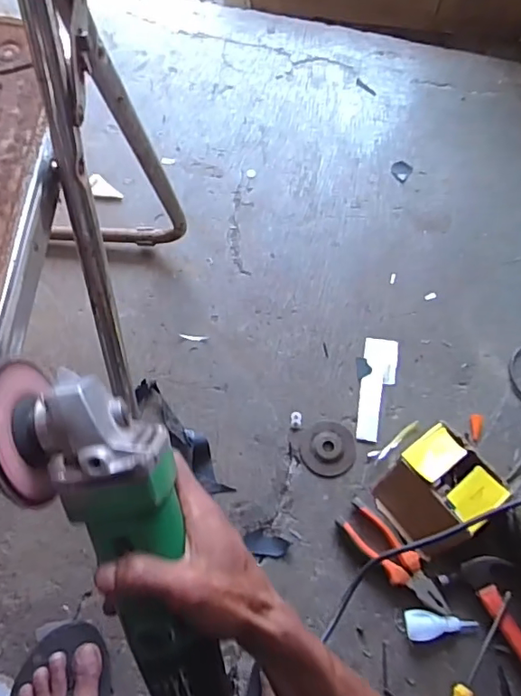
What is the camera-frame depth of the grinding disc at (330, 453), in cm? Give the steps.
Edges: (297, 449), (356, 449)
Real span across the line of sight ~ 8.0 cm
Span in the image = 356 - 297 = 59 px
Focal length ~ 530 px
Depth = focal length * real span / span in the image = 530 * 8.0 / 59 = 71.9 cm
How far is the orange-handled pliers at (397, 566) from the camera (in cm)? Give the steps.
Edges: (352, 517), (450, 614)
Real span across the line of sight ~ 17.2 cm
Span in the image = sqrt((450 - 352)**2 + (614 - 517)**2) = 138 px
Depth = focal length * real span / span in the image = 530 * 17.2 / 138 = 66.1 cm
